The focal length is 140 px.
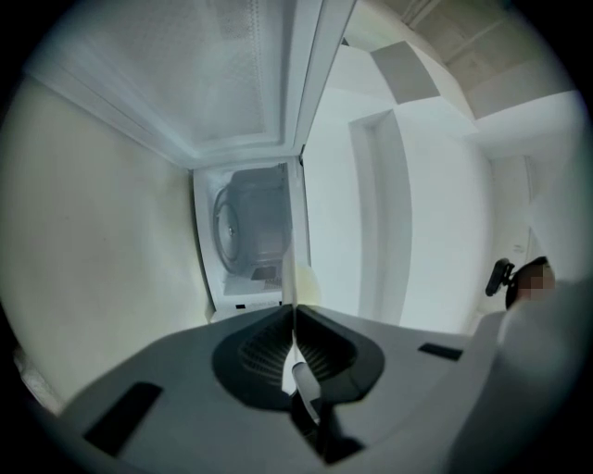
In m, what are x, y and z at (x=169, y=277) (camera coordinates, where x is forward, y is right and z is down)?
(0.191, -0.225, 0.073)

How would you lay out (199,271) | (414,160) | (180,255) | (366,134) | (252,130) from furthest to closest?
(366,134) → (414,160) → (199,271) → (180,255) → (252,130)

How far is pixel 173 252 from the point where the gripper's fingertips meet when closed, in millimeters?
260

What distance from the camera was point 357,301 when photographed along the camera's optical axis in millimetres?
646

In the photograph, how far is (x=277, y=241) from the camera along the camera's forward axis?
0.515 metres

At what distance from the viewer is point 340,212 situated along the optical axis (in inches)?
22.83

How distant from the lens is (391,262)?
0.596 m

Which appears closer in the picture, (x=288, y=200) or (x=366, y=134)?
(x=288, y=200)

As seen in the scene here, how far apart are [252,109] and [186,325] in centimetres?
38.7

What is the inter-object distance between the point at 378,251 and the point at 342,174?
405 mm

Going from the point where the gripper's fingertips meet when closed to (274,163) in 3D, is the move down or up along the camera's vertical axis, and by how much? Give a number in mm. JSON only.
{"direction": "up", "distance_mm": 205}

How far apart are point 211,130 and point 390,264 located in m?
0.796

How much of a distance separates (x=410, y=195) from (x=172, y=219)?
2.409ft

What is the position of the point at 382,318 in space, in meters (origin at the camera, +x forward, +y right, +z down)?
(0.646, 0.481, 0.467)

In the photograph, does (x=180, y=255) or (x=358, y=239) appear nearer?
(x=180, y=255)

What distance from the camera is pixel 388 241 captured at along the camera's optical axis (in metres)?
0.610

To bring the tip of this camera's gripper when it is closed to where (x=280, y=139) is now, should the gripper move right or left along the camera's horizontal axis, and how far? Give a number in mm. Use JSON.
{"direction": "left", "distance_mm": 35}

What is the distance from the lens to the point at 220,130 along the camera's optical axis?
17.4cm

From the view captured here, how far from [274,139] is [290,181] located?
8.7 cm

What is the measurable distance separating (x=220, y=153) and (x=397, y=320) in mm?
909

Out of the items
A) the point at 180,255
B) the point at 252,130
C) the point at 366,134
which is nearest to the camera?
the point at 252,130

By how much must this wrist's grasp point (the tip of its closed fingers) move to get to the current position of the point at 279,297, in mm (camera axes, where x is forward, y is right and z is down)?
(187, -46, 85)

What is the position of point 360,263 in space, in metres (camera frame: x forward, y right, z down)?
(0.622, 0.305, 0.130)

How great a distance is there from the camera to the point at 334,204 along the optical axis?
0.573 metres

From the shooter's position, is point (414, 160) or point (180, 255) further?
point (414, 160)

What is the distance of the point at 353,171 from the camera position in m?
0.568

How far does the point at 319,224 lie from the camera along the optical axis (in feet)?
1.881
